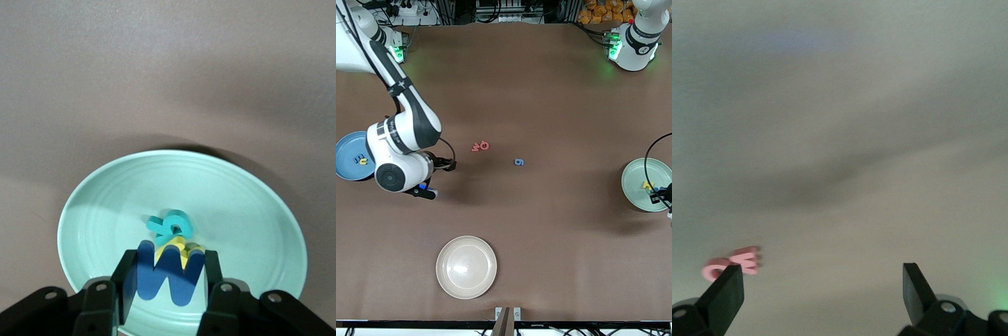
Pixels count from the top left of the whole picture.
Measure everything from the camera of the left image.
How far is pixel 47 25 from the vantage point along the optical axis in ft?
0.632

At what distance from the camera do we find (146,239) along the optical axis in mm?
241

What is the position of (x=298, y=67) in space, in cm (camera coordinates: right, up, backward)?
(8.5, 6.6, -17.1)

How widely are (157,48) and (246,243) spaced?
0.544 ft

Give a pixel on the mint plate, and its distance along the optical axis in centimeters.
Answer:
(256,210), 20.8 centimeters

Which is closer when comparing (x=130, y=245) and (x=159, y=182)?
(x=159, y=182)

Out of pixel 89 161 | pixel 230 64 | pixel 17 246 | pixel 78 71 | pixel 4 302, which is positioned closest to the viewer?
pixel 230 64

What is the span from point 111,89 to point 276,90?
0.116 m

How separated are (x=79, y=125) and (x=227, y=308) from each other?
0.170m

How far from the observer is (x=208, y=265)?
140mm

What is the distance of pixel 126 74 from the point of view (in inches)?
7.66

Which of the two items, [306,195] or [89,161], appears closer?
[306,195]

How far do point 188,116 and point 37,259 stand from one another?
0.695 ft

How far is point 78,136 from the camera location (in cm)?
22.0

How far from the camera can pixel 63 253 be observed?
23.5 centimetres

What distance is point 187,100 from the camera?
7.59 inches

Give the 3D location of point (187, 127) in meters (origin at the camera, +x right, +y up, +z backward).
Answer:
(0.014, 0.030, -0.200)

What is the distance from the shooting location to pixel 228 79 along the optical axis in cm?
18.2
